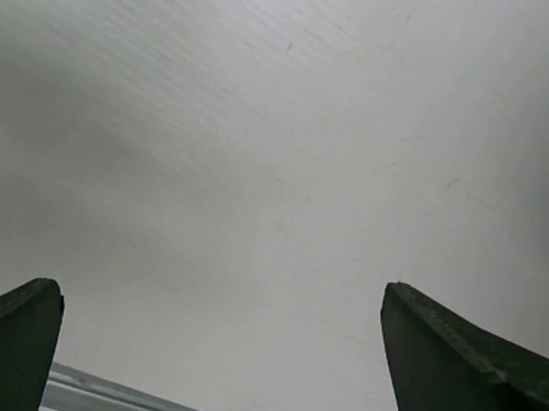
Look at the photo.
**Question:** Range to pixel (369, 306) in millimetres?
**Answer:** 352 mm

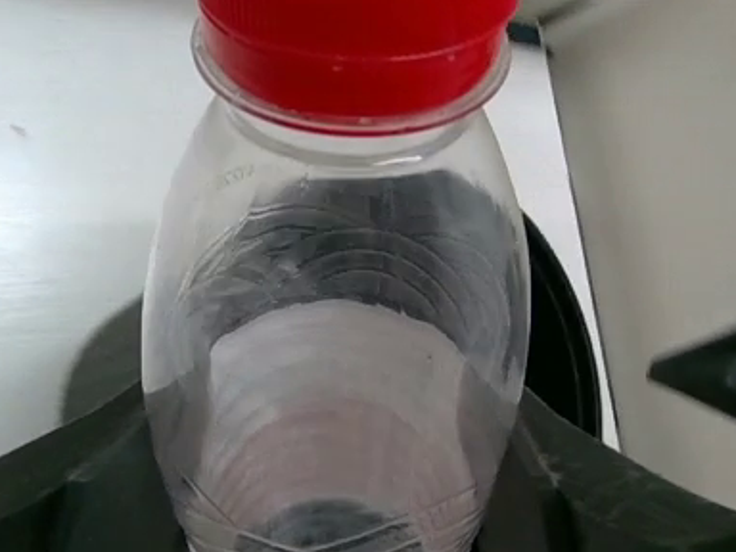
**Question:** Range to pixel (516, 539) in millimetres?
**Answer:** 99 mm

